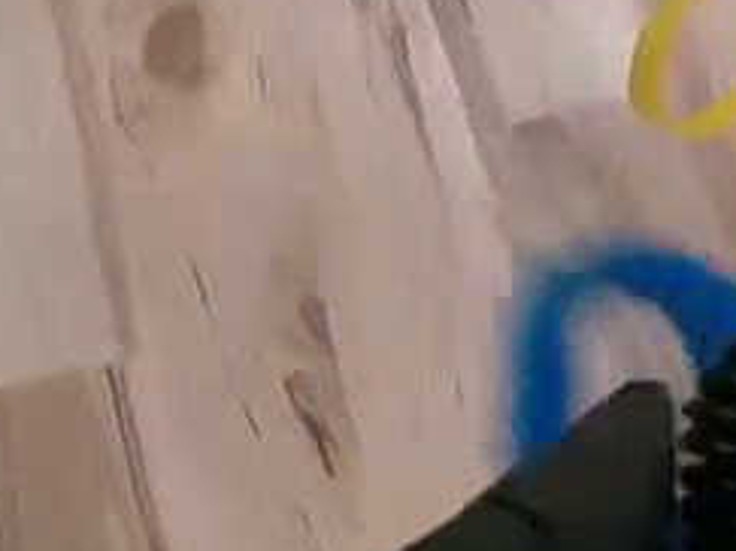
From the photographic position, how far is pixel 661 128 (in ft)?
0.759

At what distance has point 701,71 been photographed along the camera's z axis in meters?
0.233

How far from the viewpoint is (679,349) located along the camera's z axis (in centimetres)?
21.5

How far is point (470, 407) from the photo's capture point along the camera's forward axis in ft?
0.731

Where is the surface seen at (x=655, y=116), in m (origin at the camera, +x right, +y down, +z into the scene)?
(0.069, -0.039, 0.233)

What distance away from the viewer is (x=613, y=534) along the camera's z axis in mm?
67

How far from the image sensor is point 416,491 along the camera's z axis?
0.221m

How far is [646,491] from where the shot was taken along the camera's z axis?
74 millimetres

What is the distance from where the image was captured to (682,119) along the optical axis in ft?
0.755

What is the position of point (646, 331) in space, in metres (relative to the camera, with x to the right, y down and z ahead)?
(0.062, 0.013, 0.217)

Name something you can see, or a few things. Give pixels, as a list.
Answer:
- blurred blue ring (616, 358)
